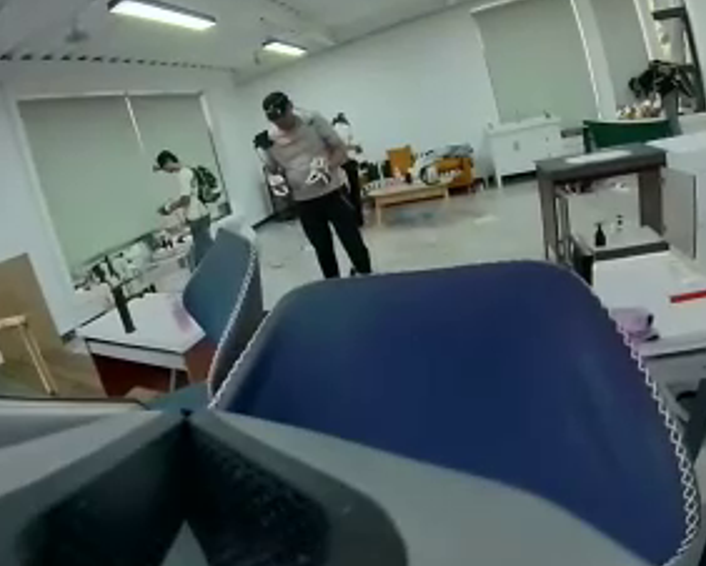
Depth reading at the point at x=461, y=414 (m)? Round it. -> 0.3
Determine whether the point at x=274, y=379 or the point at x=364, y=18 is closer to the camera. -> point at x=274, y=379
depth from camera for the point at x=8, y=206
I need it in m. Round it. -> 2.4
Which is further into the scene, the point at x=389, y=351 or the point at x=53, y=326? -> point at x=53, y=326
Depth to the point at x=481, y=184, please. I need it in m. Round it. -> 5.4
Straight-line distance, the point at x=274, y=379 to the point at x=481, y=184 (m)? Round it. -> 5.6
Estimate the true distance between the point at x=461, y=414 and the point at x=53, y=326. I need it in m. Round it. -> 3.6
